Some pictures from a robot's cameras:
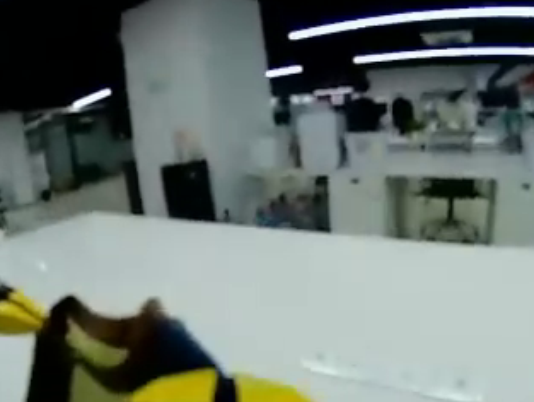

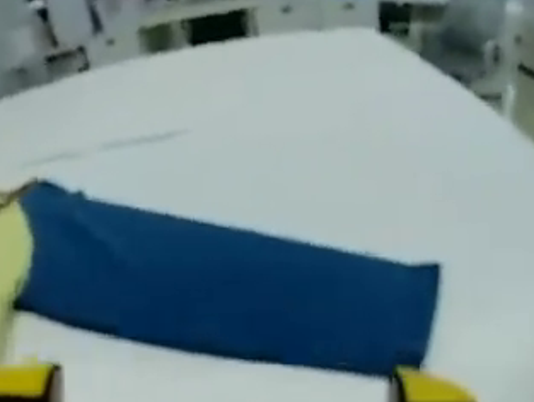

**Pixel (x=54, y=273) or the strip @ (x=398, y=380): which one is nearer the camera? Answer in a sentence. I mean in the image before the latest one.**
It looks like the strip @ (x=398, y=380) is nearer.

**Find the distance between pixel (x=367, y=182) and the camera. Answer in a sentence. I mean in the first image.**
That's 234 cm.

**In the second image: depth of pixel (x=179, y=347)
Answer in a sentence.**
I'd say 20 cm.

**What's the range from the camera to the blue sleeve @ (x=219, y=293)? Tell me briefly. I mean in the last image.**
Estimated at 24 cm.

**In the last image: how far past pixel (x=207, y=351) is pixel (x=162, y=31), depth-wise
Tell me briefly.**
231 cm.

